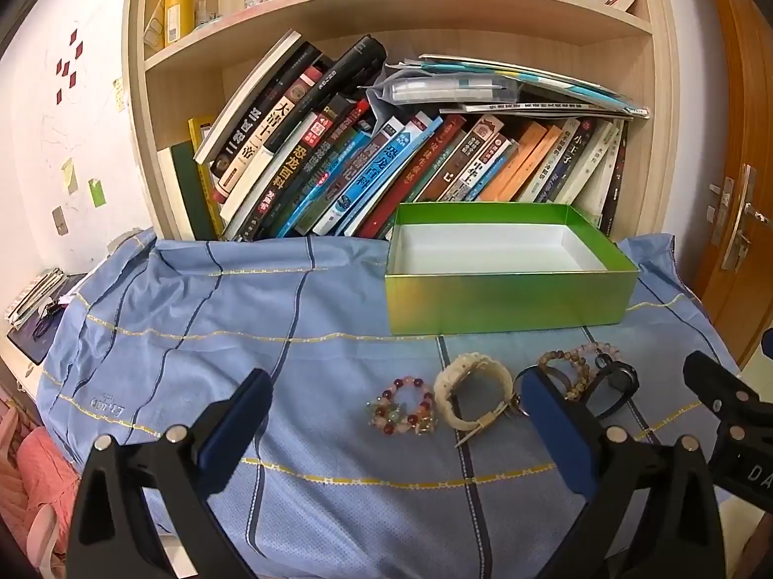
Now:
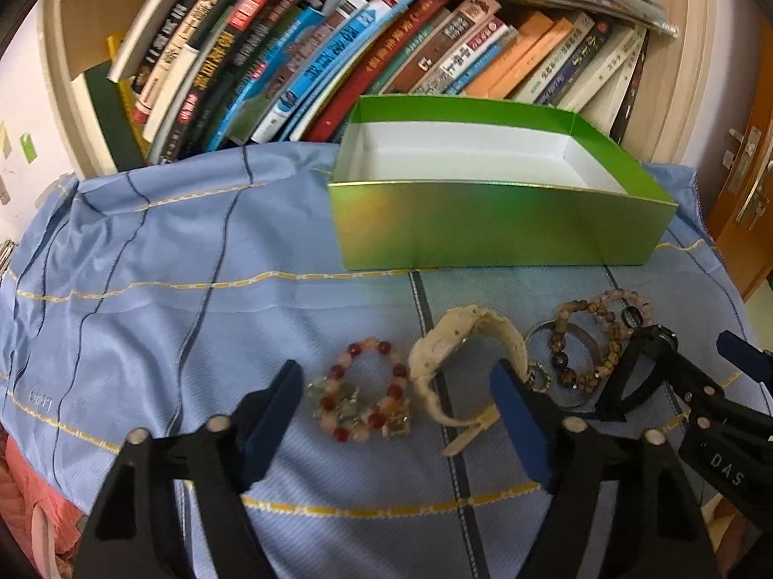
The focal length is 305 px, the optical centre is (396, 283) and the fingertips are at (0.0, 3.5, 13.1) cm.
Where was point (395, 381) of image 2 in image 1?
[425, 400]
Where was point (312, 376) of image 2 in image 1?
[369, 398]
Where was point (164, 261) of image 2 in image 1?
[243, 319]
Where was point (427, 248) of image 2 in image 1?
[449, 320]
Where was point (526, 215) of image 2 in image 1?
[523, 295]
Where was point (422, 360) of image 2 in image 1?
[441, 384]
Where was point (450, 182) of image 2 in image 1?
[468, 275]
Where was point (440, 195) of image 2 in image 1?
[459, 285]
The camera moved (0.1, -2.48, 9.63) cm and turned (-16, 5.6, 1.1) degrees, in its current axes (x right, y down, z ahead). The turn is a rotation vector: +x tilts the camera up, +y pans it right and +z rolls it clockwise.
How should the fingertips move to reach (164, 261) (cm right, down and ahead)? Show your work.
Same point in image 1: (243, 319)
Lens distortion: too large to triangulate
Depth by eye ~ 23.6 cm
Right of the camera ~ -22.9 cm
Down from the camera ~ -2.2 cm
From the fingertips = (right, down, depth) - fingertips = (-22.9, -2.2, 23.6) - (0.0, 3.5, 13.1) = (-22.9, -5.7, 10.5) cm
Between the fingers? no
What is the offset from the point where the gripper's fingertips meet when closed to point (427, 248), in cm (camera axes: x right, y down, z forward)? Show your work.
Same point in image 1: (449, 320)
Lens distortion: too large to triangulate
Depth by eye ~ 20.2 cm
Right of the camera = (x - centre x) * depth / focal length = (427 - 396) * 20.2 / 305 = 2.1 cm
Down from the camera = (y - centre y) * depth / focal length = (248 - 283) * 20.2 / 305 = -2.3 cm
From the fingertips = (right, down, depth) - fingertips = (2.1, -2.3, 20.2) - (0.0, 3.5, 13.1) = (2.1, -5.8, 7.1) cm
Between the fingers? no
